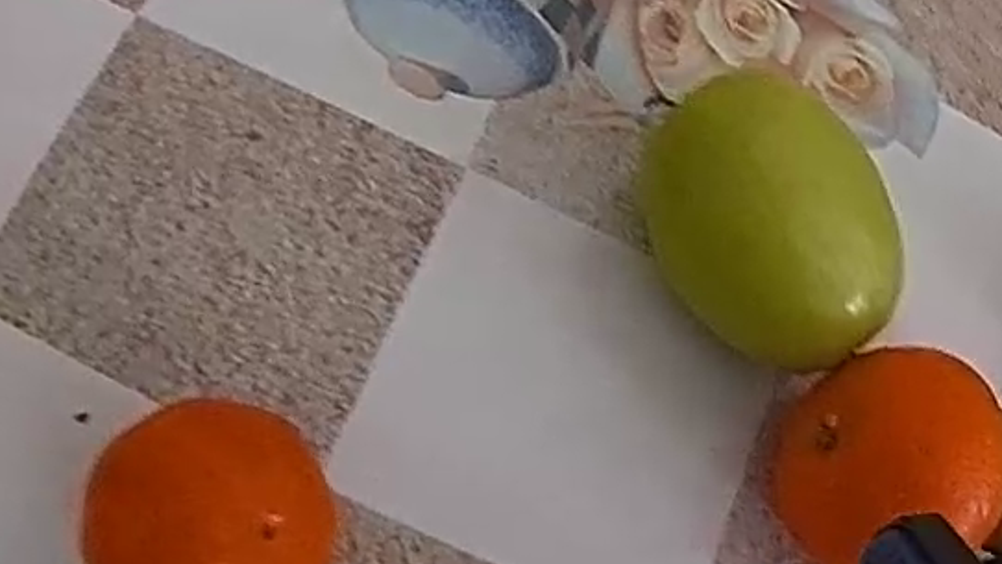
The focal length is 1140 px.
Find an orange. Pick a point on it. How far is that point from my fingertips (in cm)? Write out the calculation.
Where the fingertips would meet: pixel (372, 477), depth ≈ 13.1 cm
Orange: pixel (206, 527), depth ≈ 14.2 cm
Forward = object depth - fingertip depth = 14.2 - 13.1 = 1.1 cm
Right of the fingertips ≈ -2.2 cm
Down from the fingertips ≈ 1.0 cm
Total distance = √(forward² + right² + down²) = √(1.1² + (-2.2)² + 1.0²) = 2.7 cm
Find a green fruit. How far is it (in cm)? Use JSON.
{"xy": [771, 226], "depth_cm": 16.6}
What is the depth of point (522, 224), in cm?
19.6
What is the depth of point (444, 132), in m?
0.202
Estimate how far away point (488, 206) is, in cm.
19.7
